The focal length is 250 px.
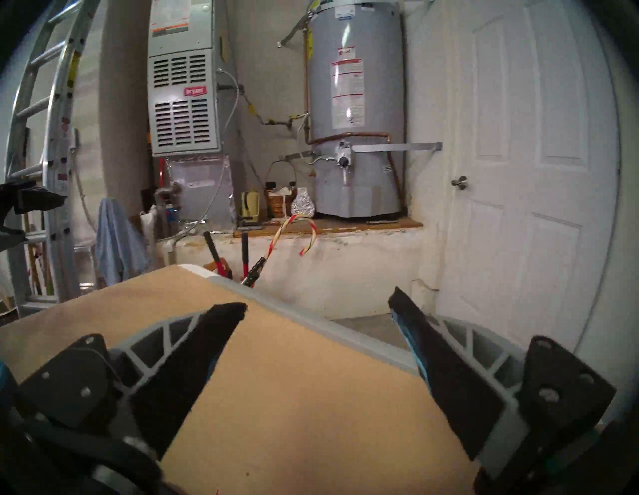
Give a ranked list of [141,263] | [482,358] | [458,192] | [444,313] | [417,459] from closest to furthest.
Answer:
[482,358]
[417,459]
[141,263]
[458,192]
[444,313]

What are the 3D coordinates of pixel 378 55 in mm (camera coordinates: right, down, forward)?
(359, -1071, 1258)

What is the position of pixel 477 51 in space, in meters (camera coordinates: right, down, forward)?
(0.732, -0.865, 0.894)

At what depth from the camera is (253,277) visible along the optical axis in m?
1.10

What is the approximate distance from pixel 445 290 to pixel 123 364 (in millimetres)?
1537

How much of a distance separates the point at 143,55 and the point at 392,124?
67.55 inches

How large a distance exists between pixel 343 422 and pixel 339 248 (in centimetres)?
123.8

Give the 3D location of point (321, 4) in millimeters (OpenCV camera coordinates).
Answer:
(31, -1433, 1229)

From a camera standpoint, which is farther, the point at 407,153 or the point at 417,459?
the point at 407,153

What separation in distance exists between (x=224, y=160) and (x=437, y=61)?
1.30 m

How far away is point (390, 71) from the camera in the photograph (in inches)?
51.66

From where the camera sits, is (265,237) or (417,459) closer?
(417,459)

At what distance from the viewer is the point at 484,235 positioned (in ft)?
3.40

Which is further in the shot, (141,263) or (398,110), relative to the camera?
(398,110)

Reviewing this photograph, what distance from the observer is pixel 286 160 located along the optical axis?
1.84 metres

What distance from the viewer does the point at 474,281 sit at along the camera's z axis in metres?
1.11

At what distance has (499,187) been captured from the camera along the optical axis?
0.93 m

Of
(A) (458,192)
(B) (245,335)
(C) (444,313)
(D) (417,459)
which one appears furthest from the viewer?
(C) (444,313)

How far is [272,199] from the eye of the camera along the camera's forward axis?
1.56 m

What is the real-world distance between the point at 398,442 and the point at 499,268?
1094 mm

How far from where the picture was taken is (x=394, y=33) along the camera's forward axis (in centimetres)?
126.6

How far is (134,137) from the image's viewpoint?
4.408 feet

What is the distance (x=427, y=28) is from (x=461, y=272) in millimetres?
1400
